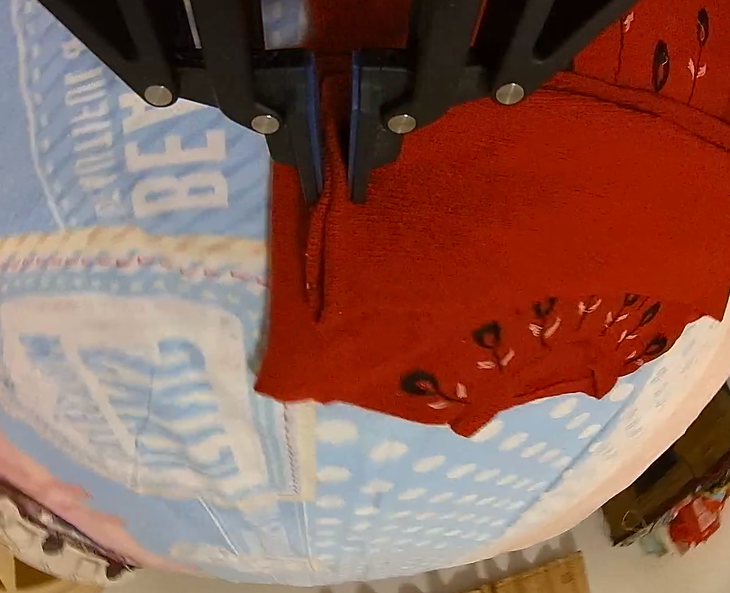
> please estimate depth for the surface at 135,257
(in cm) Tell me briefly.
14.1 cm or so.
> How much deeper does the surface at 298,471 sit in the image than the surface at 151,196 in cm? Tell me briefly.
14.6 cm behind.
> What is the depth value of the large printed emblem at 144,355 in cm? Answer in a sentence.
It's 17.7 cm away.
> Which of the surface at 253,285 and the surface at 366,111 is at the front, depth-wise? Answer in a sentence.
The nearer one is the surface at 366,111.
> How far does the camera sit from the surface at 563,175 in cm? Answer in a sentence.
It's 12.4 cm away.
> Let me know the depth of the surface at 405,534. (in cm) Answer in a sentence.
It's roughly 44.9 cm from the lens.
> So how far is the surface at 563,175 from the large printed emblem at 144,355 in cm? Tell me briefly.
Approximately 23.8 cm.
